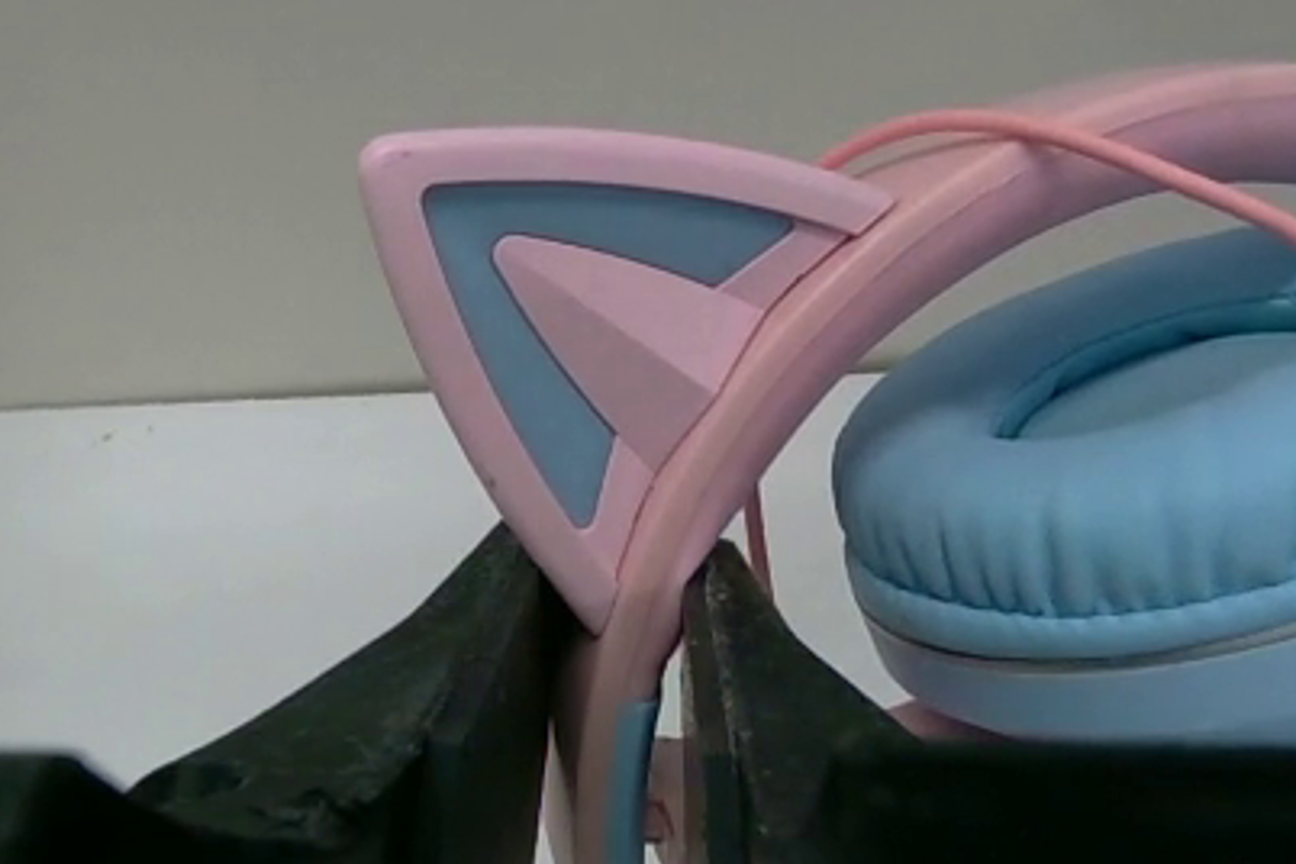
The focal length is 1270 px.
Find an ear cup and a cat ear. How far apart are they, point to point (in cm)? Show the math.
Ear cup: at (1165, 494), depth ≈ 12.1 cm
Cat ear: at (585, 278), depth ≈ 12.0 cm
Difference across the image ≈ 5.9 cm
Depth difference = 12.1 - 12.0 = 0.1 cm
Distance = √(difference across the image² + depth difference²) = √(5.9² + 0.1²) = 5.9 cm
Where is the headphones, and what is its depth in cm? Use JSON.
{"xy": [1287, 478], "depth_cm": 11.9}
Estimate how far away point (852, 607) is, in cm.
73.7
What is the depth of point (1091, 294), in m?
0.149
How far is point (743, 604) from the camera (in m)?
0.111
